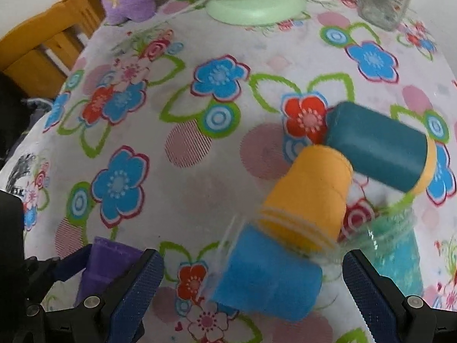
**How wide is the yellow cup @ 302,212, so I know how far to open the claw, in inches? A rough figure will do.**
2

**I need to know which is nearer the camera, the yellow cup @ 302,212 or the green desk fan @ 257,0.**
yellow cup

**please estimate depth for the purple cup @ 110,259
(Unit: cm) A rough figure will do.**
17

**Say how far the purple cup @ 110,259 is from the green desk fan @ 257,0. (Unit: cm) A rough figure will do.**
41

